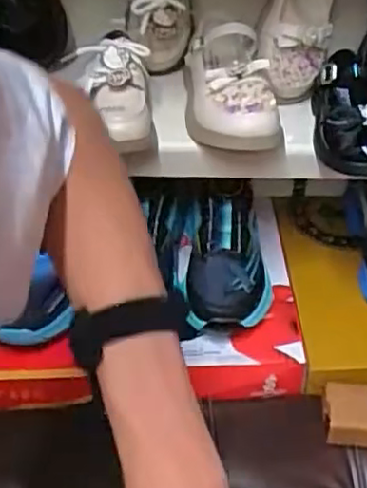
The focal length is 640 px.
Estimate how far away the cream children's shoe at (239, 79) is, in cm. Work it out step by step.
Edges: (233, 21), (233, 151)
Actual span across the line of sight ~ 13.9 cm
Apparent span = 151 - 21 = 130 px
Distance from the camera = focal length * actual span / apparent span = 640 * 13.9 / 130 = 68.4 cm
